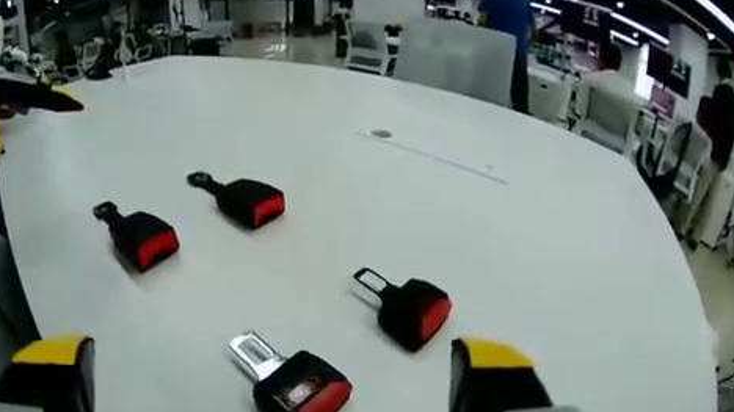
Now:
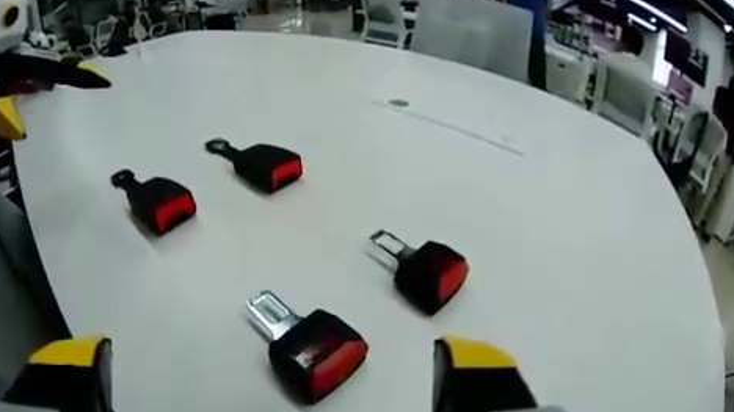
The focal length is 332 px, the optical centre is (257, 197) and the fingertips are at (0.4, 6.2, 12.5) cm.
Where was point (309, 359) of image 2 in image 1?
[294, 399]
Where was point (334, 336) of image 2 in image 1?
[319, 376]
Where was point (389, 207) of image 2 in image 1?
[372, 243]
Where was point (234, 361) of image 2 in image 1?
[219, 400]
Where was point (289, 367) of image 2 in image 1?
[274, 407]
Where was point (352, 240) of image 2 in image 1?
[334, 278]
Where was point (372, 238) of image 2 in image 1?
[355, 277]
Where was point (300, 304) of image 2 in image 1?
[283, 345]
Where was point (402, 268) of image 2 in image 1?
[385, 306]
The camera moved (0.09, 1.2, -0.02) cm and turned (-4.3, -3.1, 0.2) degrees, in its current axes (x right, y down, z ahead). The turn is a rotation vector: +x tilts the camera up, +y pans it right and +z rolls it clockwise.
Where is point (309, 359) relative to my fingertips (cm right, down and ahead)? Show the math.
In image 1: (294, 399)
Lens distortion: too large to triangulate
Estimated depth ≈ 17.1 cm
Right of the camera ≈ 2.9 cm
Down from the camera ≈ 9.2 cm
Offset = (right, down, depth) - fingertips = (2.9, 9.2, 17.1) - (0.4, 6.2, 12.5) = (2.5, 3.0, 4.6) cm
Would closing now pinch that exact spot? no
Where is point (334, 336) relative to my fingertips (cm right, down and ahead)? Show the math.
In image 1: (319, 376)
Lens distortion: too large to triangulate
Estimated depth ≈ 18.2 cm
Right of the camera ≈ 4.6 cm
Down from the camera ≈ 8.2 cm
Offset = (right, down, depth) - fingertips = (4.6, 8.2, 18.2) - (0.4, 6.2, 12.5) = (4.2, 2.0, 5.7) cm
Would closing now pinch that exact spot? no
